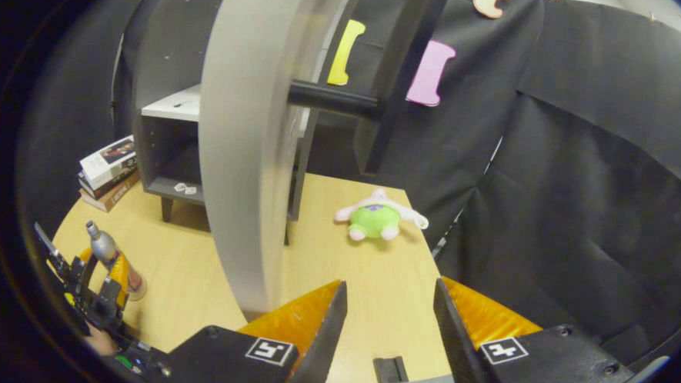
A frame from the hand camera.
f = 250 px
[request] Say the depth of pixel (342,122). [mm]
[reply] About 882 mm from the camera.
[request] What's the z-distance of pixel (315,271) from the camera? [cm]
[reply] 50.5 cm from the camera.
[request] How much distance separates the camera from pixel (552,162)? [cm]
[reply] Around 64.9 cm.
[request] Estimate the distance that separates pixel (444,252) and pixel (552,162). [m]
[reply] About 0.741 m.
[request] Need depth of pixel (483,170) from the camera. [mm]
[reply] The depth is 960 mm.
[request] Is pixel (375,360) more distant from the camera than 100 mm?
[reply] yes
